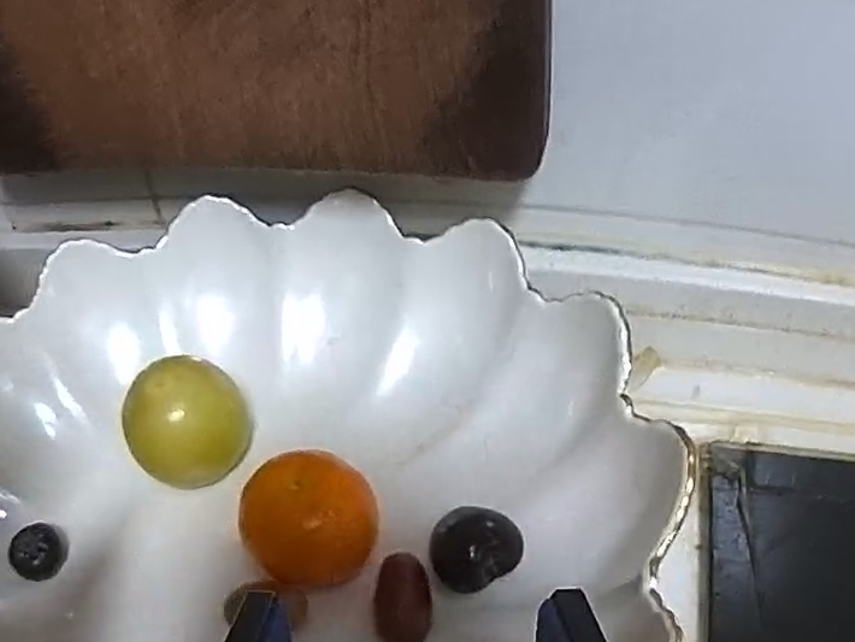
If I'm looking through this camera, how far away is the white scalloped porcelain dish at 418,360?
It's roughly 29.2 centimetres from the lens.
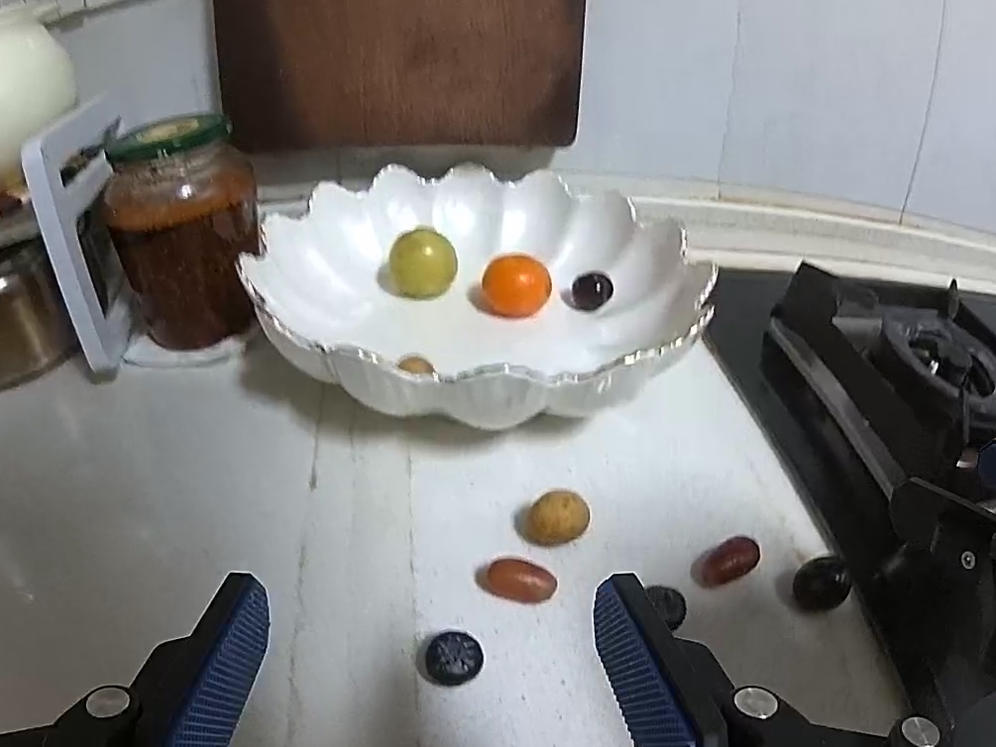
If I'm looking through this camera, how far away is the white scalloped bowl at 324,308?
It's roughly 39.4 centimetres from the lens.
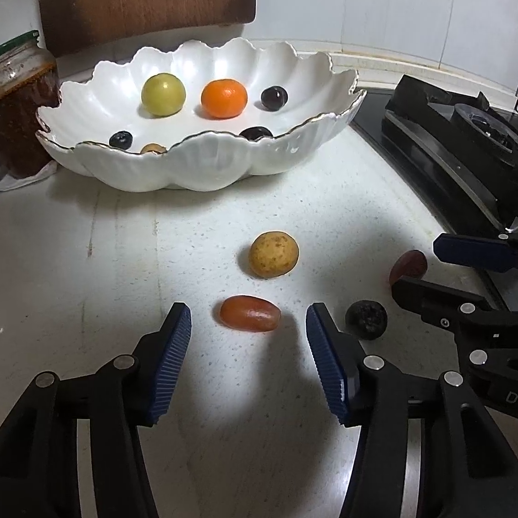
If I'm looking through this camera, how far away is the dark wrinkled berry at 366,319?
It's roughly 12.6 centimetres from the lens.
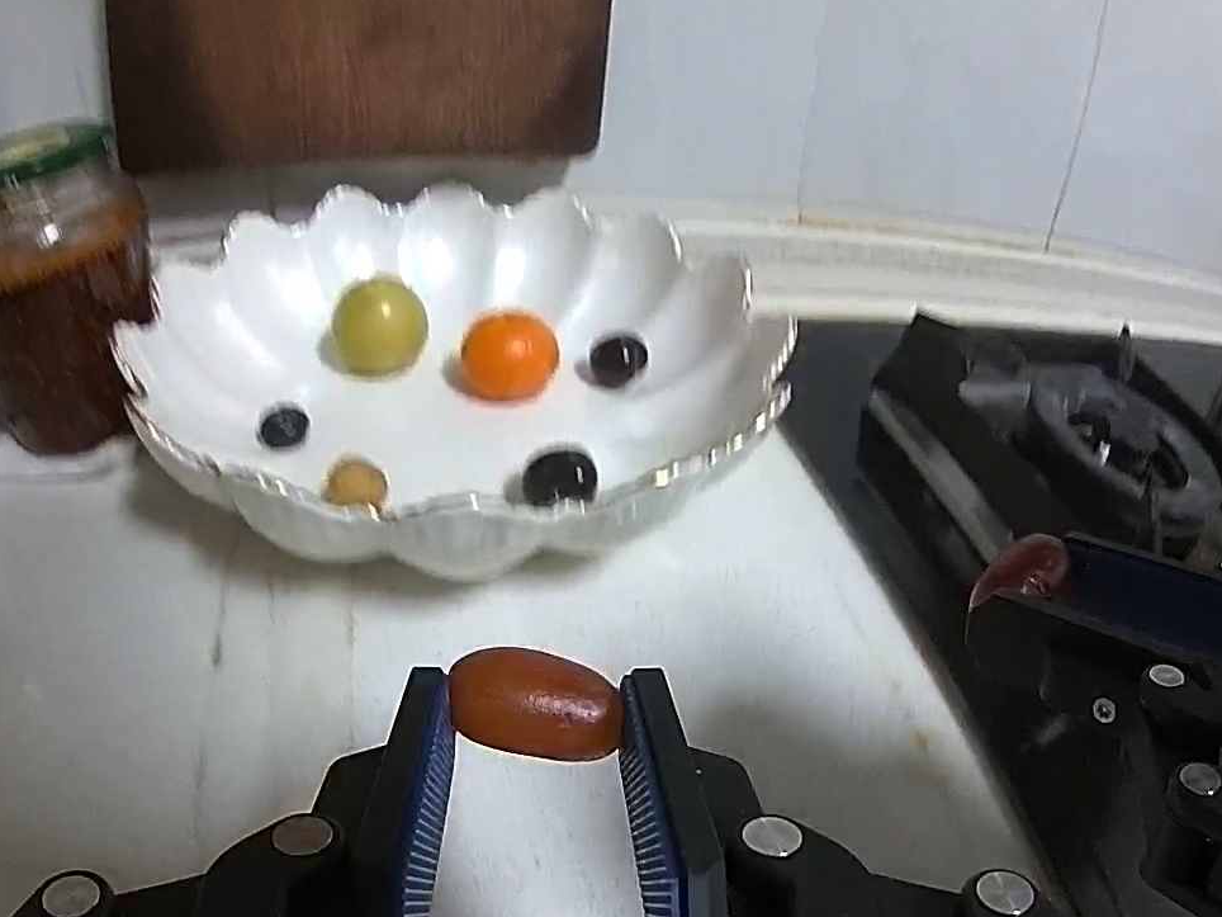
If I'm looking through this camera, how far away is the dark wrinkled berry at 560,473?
It's roughly 29.3 centimetres from the lens.
